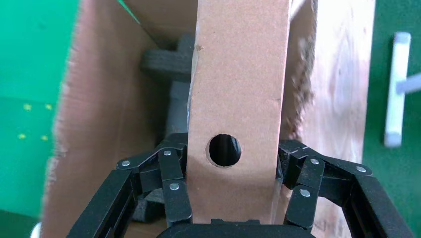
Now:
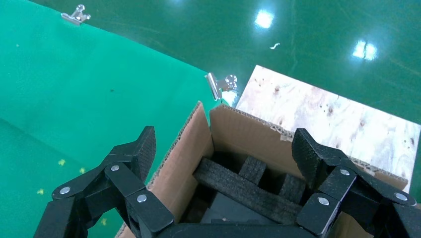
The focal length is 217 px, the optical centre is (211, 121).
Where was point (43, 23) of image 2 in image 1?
out of view
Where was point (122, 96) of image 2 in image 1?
[35, 23]
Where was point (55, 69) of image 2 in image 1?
out of view
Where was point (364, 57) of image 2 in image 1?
out of view
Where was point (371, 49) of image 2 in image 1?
out of view
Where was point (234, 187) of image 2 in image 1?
[162, 61]
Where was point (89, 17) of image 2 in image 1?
out of view
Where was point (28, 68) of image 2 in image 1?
out of view
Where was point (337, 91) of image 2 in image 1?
out of view
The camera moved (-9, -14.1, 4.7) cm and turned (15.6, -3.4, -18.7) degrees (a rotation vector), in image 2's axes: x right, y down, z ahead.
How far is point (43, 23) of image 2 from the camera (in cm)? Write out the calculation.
In image 1: out of view, so can't triangulate
Estimated depth ~ 64.8 cm
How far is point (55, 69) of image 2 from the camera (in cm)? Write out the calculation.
In image 1: out of view, so can't triangulate
Estimated depth ~ 59.2 cm
